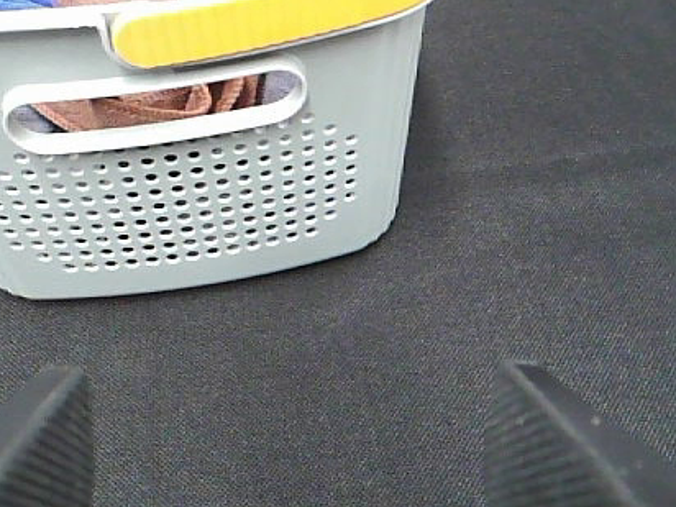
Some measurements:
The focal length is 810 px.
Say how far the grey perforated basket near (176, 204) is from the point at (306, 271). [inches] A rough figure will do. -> Approximately 4 inches.
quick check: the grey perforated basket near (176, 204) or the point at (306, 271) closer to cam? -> That's the grey perforated basket near (176, 204).
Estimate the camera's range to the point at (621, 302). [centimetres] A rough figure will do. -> 43 centimetres, roughly.
